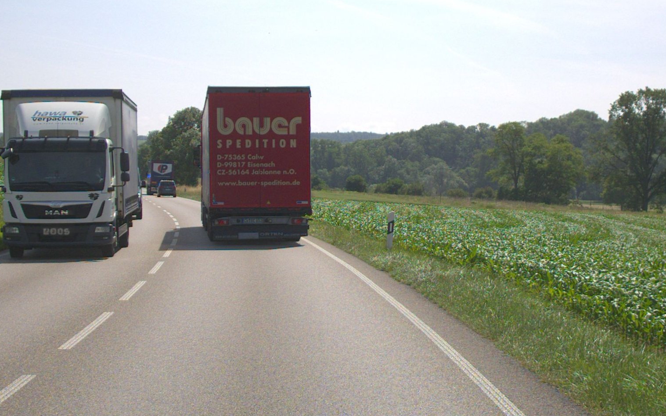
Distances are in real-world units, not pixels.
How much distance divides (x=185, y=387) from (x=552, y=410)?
2816 millimetres

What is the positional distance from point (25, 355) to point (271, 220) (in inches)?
914

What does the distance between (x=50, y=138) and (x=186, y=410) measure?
75.1 feet

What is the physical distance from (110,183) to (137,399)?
2153 centimetres

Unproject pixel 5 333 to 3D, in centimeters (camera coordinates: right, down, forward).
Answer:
(-338, 128, 1552)

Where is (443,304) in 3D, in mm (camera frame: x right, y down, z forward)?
(1401, 1215, 19117)

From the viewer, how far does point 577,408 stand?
10402 millimetres

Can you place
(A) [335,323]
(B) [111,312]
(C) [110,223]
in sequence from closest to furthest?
(A) [335,323] < (B) [111,312] < (C) [110,223]

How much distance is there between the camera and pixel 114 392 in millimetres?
10946

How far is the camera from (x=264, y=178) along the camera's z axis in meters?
36.5

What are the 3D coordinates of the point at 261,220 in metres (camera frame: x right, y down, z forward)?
(-1.75, 0.30, 36.84)

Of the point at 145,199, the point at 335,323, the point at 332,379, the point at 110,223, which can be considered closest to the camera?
the point at 332,379

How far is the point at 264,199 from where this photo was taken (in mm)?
36488

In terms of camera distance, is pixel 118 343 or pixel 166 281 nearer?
pixel 118 343

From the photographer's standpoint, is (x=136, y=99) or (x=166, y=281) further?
(x=136, y=99)

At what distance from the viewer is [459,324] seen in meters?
16.5

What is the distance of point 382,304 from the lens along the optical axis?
62.5ft

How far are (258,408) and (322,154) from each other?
26150 millimetres

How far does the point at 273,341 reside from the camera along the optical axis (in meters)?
14.7

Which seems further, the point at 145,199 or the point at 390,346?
the point at 145,199

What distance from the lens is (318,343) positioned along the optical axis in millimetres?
14477

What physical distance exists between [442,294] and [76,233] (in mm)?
13541

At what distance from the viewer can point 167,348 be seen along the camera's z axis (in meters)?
14.0
